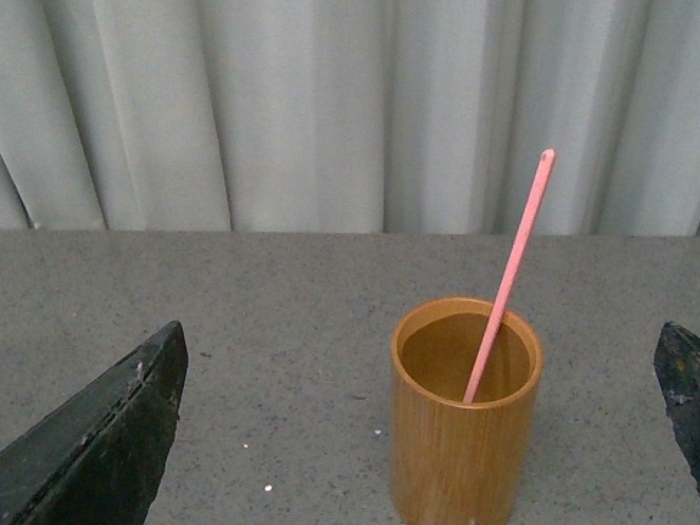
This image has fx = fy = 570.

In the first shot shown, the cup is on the right.
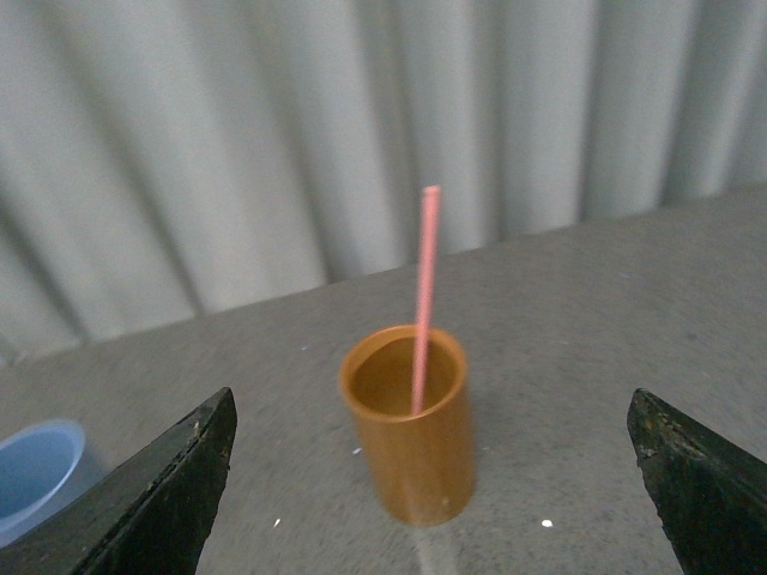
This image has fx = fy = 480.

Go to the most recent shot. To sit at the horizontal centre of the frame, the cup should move right.
